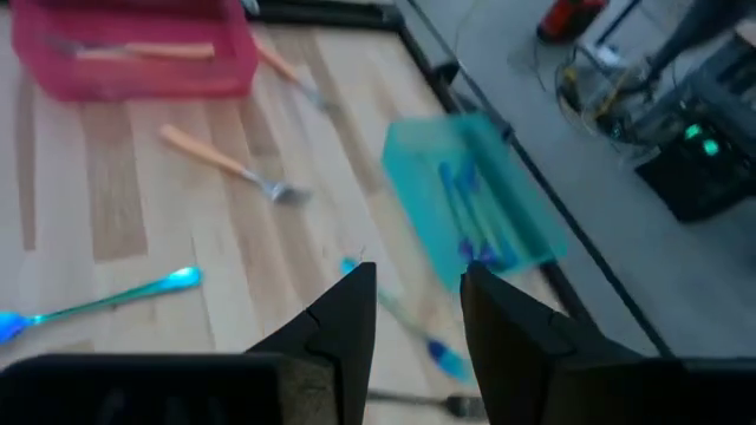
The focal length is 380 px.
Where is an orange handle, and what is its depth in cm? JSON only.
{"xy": [180, 139], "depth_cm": 46.8}
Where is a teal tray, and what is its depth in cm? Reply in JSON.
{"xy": [502, 218], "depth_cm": 61.3}
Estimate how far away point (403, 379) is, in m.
0.427
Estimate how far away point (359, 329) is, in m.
0.077
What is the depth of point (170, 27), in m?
0.573
